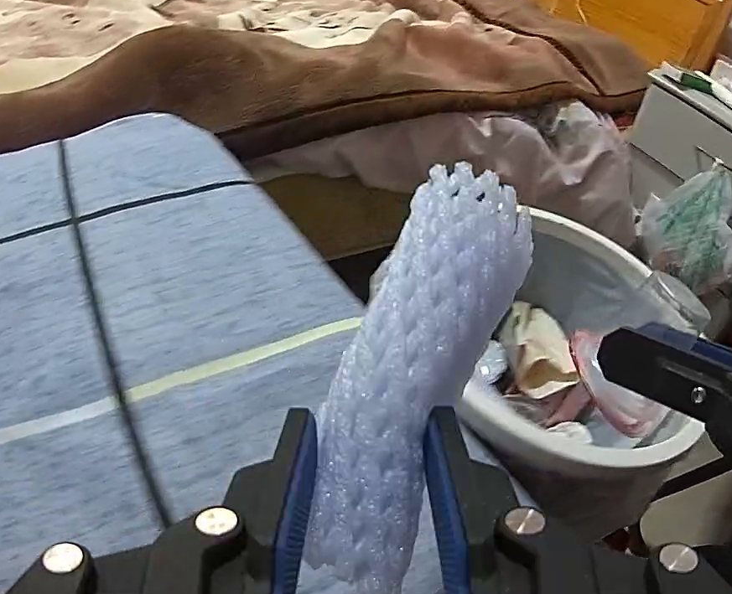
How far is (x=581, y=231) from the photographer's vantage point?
40.1cm

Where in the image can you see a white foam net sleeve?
[426,351]

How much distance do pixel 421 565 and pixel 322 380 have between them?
0.10 meters

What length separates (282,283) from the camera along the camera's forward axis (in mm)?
292

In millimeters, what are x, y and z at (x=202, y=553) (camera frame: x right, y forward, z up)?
(-25, 70, -40)

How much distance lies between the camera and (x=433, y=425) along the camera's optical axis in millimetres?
107

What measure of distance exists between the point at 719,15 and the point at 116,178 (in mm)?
1369

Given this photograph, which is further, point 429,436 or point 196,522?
point 429,436

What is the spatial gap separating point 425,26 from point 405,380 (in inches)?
39.14

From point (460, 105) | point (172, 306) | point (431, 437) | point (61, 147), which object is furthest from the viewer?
point (460, 105)

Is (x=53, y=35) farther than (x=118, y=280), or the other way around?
(x=53, y=35)

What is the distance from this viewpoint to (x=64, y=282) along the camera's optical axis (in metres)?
0.26

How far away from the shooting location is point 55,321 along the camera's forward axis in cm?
23.6

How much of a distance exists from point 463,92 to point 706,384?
0.68 m

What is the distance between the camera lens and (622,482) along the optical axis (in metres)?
0.25

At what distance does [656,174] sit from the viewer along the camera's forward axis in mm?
890

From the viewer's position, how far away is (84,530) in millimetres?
166

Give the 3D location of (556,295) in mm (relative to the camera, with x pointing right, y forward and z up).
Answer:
(165, 426, 1)
